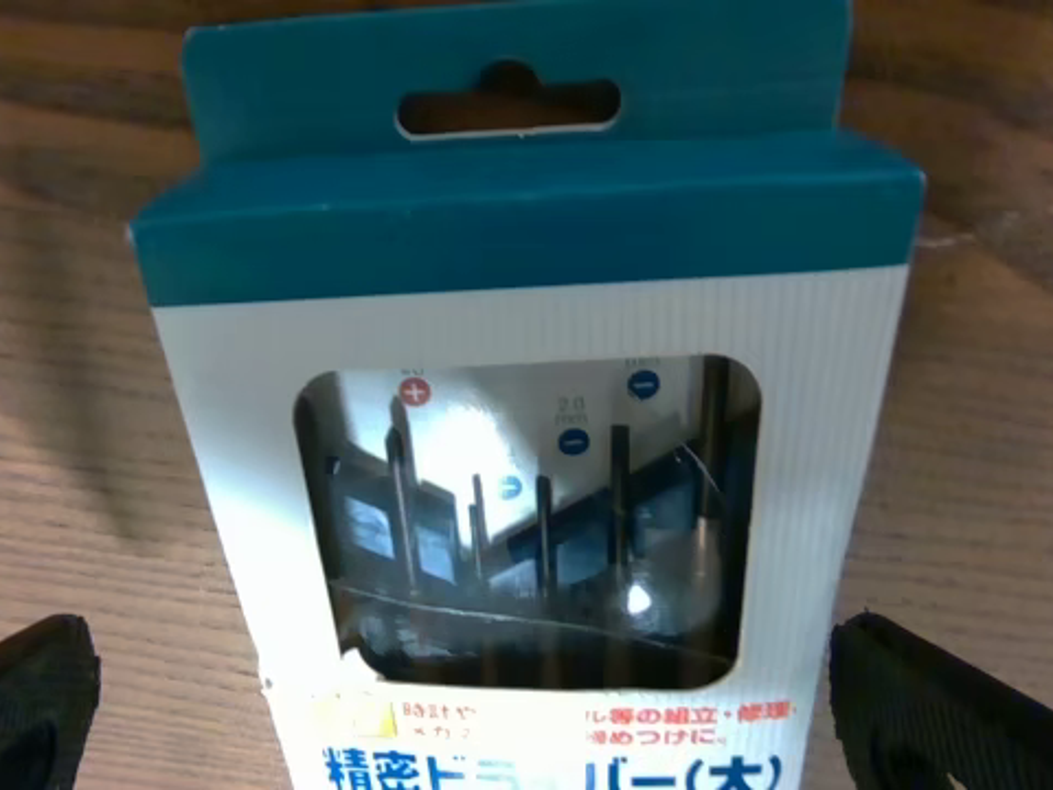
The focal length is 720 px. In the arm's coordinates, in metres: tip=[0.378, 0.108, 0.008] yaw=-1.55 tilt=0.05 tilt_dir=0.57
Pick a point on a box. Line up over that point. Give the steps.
Box: pixel (527, 339)
Going straight down, the gripper lands at: (478, 647)
Gap right in the image ≈ 0.005 m
Gap up in the image ≈ 0.045 m
Image right, in the arm's axes = (cos(yaw), sin(yaw)) = (cos(-1.55), sin(-1.55)) = (0.021, -1.000)
Image up, in the arm's axes = (-sin(yaw), cos(yaw)) = (1.000, 0.021)
Move = gap right * image right + gap up * image up = 0.005 * (0.021, -1.000) + 0.045 * (1.000, 0.021) = (0.045, -0.004) m
New position = tip + move = (0.378, 0.108) + (0.045, -0.004) = (0.423, 0.104) m
Distance to move = sqrt(0.045^2 + (-0.004)^2) = 0.045 m
Lined up before moving (within 0.02 m)? 0.045 >= 0.02, so no
